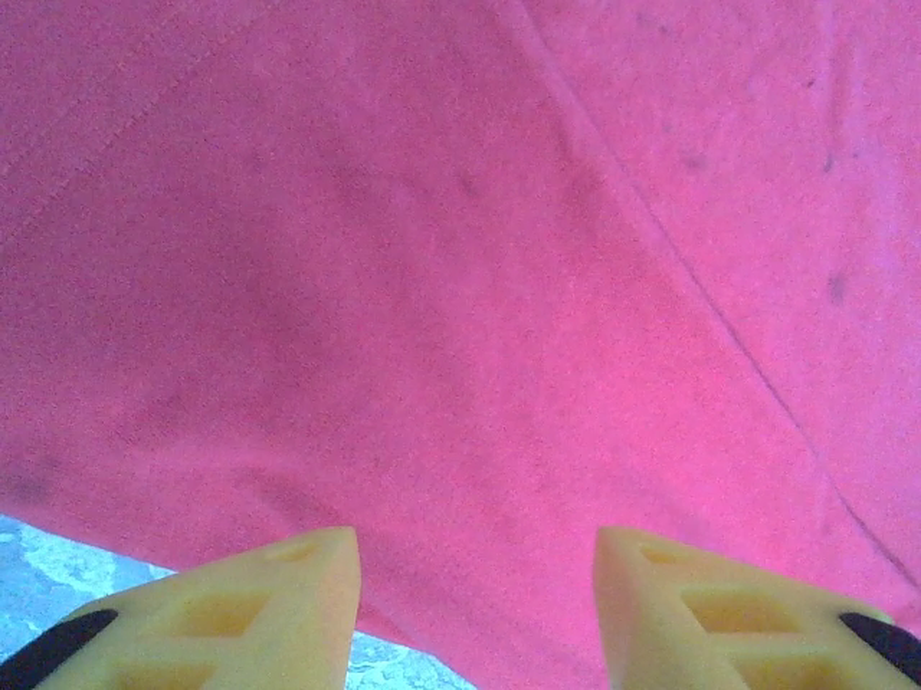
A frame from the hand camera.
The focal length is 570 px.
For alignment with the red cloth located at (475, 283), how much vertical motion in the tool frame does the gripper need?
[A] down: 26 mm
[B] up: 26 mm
[B] up: 26 mm
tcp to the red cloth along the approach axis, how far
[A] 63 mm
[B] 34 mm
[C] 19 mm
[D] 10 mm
[A] 63 mm
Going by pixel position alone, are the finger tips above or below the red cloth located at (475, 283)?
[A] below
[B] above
[A] below
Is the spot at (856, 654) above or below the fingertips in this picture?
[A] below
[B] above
[A] below
